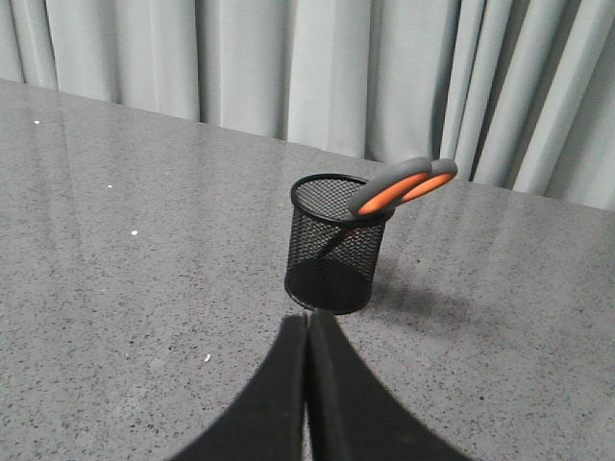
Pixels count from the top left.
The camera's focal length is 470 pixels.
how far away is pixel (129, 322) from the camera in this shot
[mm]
371
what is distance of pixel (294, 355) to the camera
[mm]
90
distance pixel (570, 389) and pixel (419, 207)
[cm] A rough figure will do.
29
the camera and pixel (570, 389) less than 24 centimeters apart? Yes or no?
no
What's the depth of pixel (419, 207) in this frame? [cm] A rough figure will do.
60
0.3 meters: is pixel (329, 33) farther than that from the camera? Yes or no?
yes
